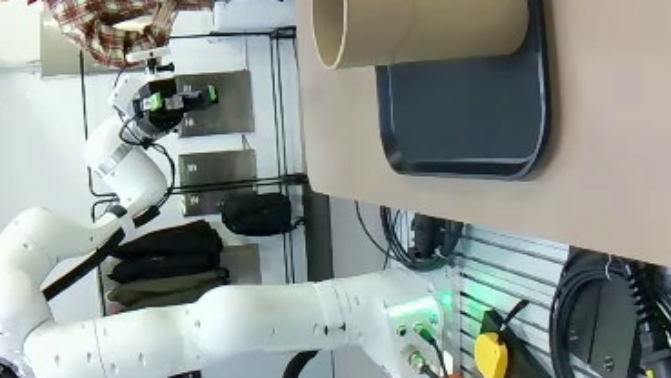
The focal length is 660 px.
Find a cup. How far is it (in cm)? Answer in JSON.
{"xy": [380, 11], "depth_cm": 44.2}
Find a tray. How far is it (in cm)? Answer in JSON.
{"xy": [457, 119], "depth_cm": 63.0}
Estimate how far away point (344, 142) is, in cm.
97.5
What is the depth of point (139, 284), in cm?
393.1
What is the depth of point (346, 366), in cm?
410.4
